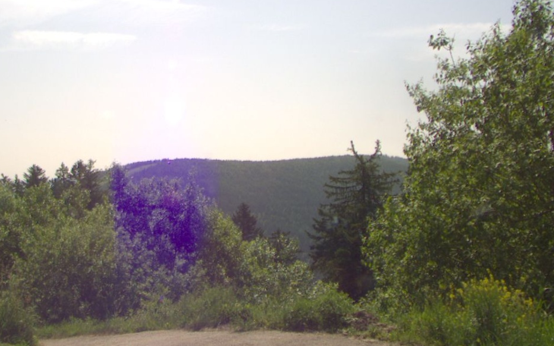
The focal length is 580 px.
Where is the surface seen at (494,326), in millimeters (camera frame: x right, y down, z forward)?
(2263, 1586, 6724)

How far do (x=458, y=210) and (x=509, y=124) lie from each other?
5.67 ft

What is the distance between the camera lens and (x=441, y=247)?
39.0 ft

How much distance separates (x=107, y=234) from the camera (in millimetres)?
16389

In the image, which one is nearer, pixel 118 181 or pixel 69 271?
pixel 69 271

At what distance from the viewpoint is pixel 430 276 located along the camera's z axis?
13148 millimetres

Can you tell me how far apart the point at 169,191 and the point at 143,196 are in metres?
1.24

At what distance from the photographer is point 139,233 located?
56.7 feet

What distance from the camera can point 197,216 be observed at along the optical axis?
1757cm

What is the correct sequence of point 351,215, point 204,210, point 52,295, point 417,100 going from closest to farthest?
point 417,100
point 52,295
point 204,210
point 351,215

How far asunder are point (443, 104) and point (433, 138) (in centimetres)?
87

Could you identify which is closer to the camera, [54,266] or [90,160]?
[54,266]

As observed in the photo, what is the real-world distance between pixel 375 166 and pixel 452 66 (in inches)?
2194

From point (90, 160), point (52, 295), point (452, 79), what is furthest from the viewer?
point (90, 160)

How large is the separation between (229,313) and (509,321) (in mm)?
3804

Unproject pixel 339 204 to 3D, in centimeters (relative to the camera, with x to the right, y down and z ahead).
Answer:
(616, 317, 6282)

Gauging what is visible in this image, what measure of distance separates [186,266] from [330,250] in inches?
1599

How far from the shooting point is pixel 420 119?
13.0 metres

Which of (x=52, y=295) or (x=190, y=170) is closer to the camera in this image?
(x=52, y=295)

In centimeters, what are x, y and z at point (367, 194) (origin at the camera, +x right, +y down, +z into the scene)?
(902, 222, 6389)

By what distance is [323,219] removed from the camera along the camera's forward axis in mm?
61539

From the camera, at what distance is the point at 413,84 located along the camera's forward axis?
45.2 ft

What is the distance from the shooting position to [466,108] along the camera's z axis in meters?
10.9
